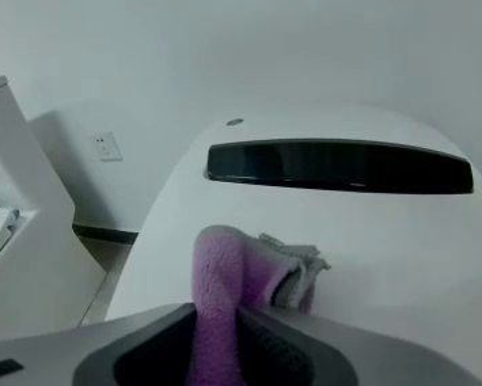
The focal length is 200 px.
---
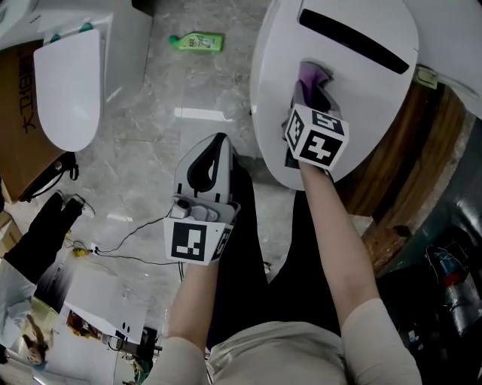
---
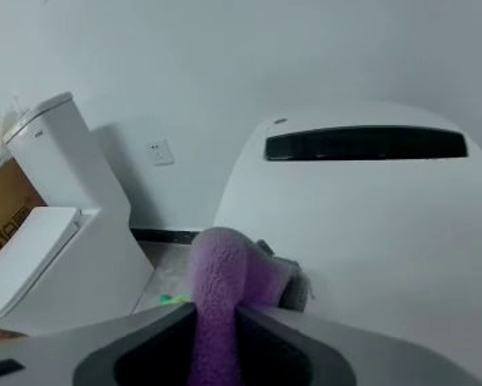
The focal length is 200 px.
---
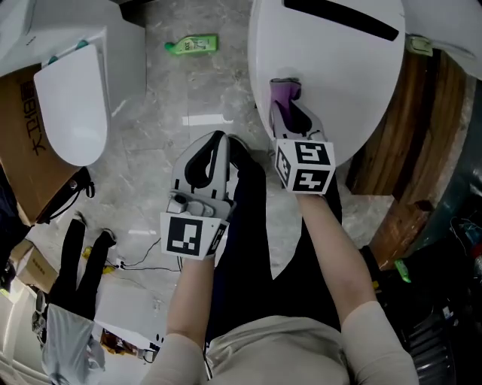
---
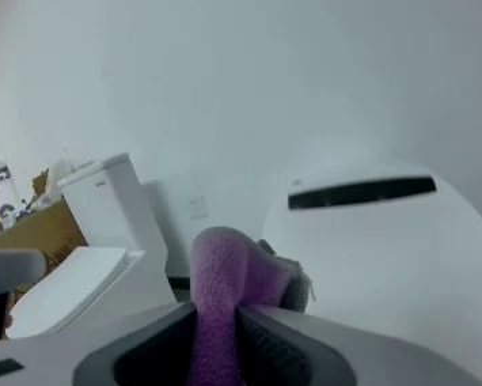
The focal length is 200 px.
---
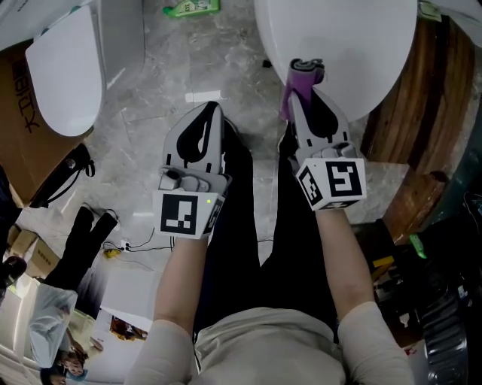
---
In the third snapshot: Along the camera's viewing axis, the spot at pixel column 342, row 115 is 31.2 cm out.
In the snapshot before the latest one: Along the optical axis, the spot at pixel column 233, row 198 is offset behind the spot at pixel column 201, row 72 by 13.4 cm.
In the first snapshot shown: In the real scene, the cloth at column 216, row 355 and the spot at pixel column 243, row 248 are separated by 5.9 cm, point to point.
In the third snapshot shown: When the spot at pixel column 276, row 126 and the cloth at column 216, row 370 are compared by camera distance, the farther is the spot at pixel column 276, row 126.
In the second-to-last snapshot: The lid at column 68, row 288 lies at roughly 46.2 cm from the camera.
